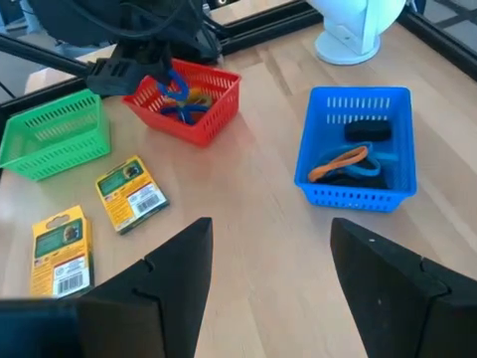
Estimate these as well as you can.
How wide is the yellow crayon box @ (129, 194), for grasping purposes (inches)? 2.8 inches
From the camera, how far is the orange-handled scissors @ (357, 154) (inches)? 14.3 inches
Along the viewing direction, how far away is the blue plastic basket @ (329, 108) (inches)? 16.4 inches
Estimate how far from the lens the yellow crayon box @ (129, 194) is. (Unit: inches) 16.7 inches
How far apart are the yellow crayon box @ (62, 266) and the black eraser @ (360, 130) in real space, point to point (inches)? 15.5 inches
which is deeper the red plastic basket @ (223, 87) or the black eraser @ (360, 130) The red plastic basket
